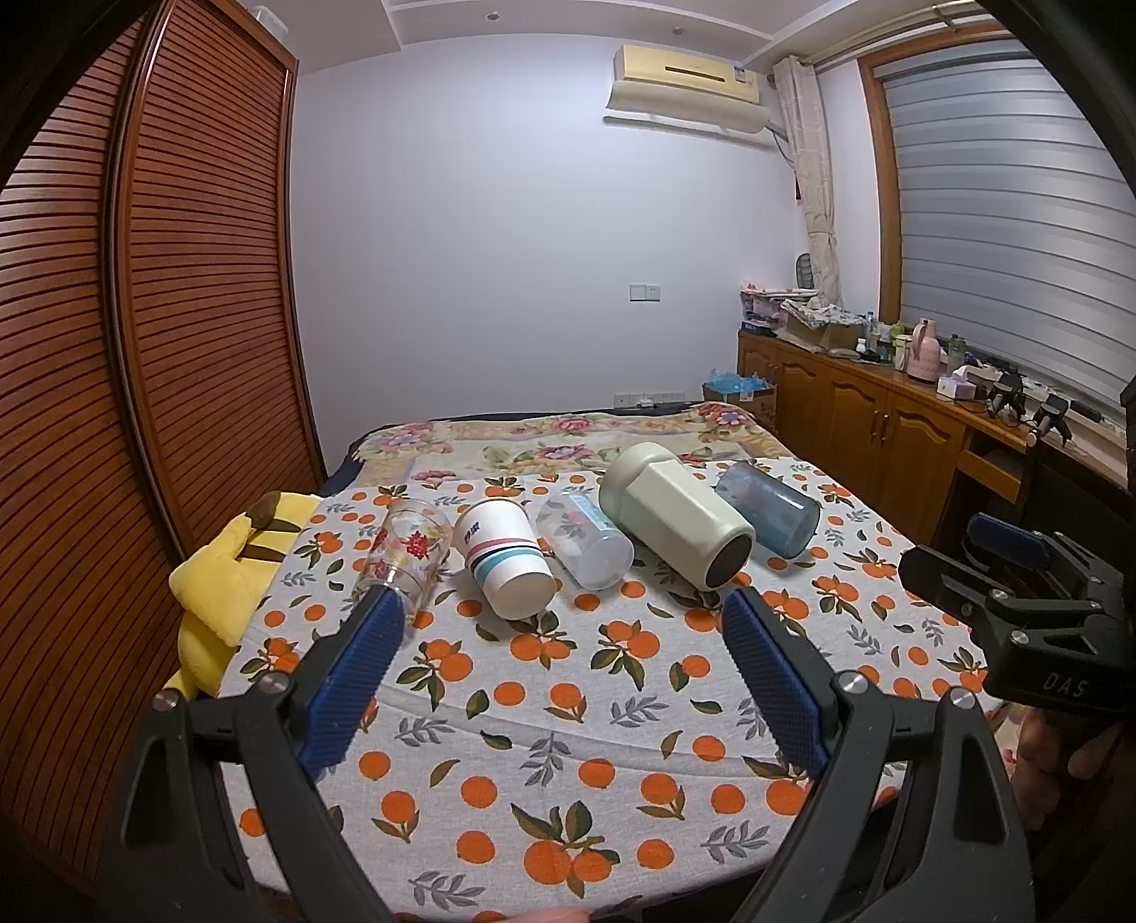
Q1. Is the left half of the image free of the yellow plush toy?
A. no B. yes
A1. A

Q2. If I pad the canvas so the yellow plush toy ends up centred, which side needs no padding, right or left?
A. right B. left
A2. A

